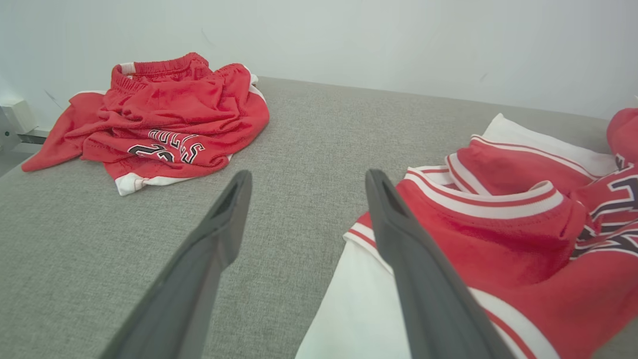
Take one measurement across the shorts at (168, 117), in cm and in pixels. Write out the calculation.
Real span ≈ 23.1 cm
Edge pixels: (41, 149), (263, 95)
Apparent span = √((263 − 41)² + (149 − 95)²) = 228 px
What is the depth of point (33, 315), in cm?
15.5
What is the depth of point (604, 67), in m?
0.52
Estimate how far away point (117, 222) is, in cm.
20.4
